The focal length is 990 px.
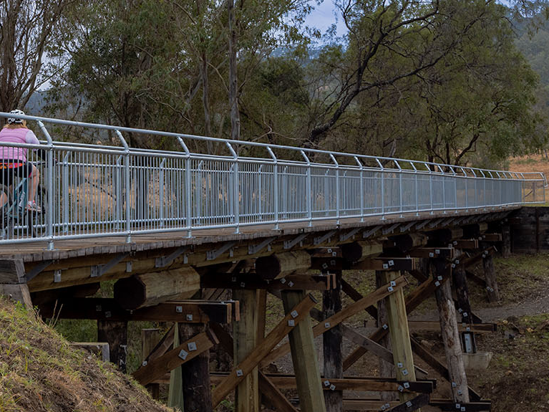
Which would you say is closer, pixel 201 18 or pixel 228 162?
pixel 228 162

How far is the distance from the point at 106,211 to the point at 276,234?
316 cm

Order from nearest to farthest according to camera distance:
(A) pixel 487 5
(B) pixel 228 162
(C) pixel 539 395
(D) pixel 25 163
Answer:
(D) pixel 25 163, (B) pixel 228 162, (C) pixel 539 395, (A) pixel 487 5

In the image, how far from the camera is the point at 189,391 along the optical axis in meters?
10.6

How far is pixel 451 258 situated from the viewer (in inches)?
900

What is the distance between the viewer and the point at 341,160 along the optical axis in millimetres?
33938

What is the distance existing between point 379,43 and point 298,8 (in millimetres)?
3450

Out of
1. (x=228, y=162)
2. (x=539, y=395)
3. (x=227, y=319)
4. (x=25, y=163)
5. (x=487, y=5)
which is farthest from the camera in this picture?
(x=487, y=5)

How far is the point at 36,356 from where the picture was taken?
5963mm

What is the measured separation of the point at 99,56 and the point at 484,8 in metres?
11.3

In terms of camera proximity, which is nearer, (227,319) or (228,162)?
(227,319)

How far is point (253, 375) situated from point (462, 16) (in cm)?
1951

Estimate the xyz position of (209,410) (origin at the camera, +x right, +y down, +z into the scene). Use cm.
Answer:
(-70, 211, 1054)

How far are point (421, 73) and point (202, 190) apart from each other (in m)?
21.0

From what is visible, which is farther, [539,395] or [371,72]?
[371,72]

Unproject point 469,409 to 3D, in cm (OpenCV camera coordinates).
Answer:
(358, 375, 1974)

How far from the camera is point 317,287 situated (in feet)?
44.1

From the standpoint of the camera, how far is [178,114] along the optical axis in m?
28.3

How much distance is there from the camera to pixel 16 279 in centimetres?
726

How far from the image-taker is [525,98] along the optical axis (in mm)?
36935

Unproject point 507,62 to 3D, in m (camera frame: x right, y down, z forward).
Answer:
(7.53, -4.73, 33.51)

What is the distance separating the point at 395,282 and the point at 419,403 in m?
2.27

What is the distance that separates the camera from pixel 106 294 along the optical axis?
73.0 feet
